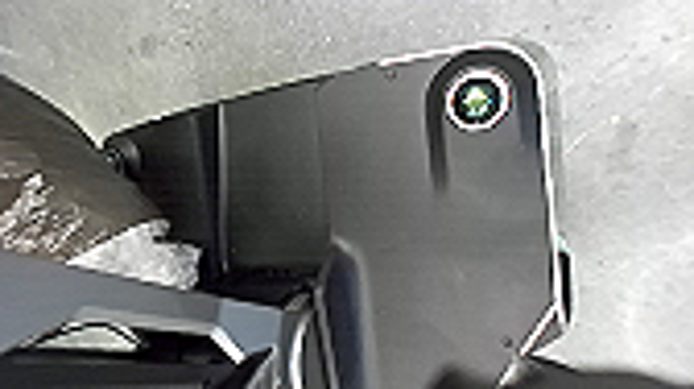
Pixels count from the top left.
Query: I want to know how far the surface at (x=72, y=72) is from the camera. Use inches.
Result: ~39.5 in
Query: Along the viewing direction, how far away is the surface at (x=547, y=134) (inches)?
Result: ~12.8 in
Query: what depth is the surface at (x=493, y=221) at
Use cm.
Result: ~35.2 cm
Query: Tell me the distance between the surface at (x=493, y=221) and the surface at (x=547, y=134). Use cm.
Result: ~9.0 cm
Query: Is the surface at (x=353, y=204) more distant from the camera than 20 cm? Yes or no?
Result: yes
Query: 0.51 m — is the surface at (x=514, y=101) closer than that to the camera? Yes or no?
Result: yes
